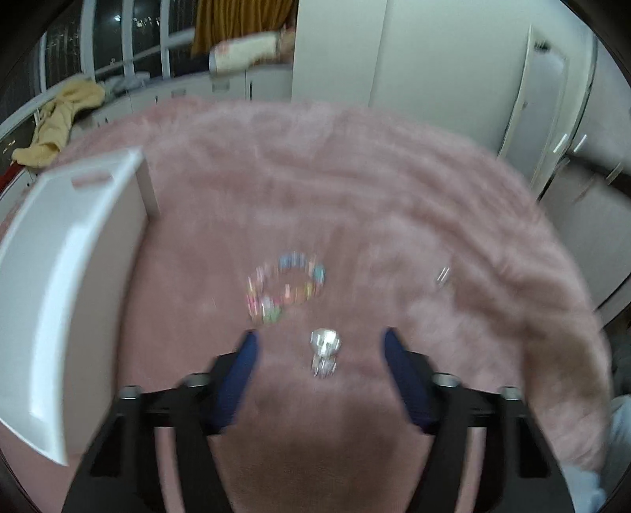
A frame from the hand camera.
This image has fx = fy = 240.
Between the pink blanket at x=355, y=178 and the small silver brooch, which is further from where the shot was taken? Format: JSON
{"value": "pink blanket"}

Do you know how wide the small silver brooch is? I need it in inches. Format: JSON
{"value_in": 0.8}

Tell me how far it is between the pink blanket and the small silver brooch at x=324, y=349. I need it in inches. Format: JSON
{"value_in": 9.9}

